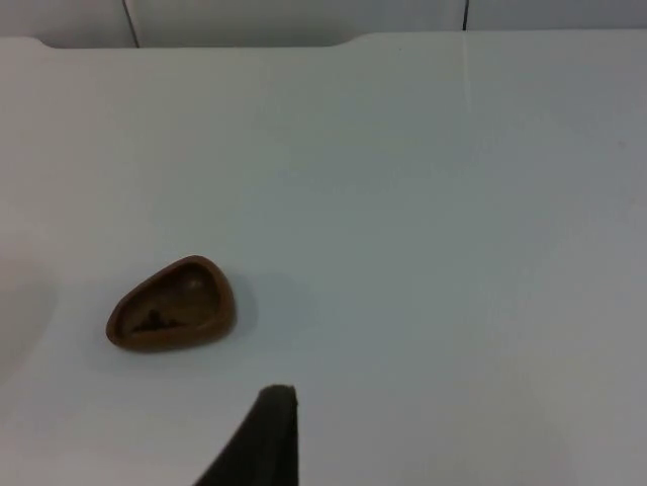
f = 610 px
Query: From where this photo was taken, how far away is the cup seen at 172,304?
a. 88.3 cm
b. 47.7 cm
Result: b.
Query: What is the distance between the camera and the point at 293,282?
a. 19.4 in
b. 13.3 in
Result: a.
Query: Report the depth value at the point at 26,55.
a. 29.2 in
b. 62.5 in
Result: a.
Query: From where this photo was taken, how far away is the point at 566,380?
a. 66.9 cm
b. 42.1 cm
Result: b.
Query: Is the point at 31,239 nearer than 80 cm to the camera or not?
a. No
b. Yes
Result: b.
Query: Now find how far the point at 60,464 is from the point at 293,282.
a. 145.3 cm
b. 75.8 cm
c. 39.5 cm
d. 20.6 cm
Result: d.
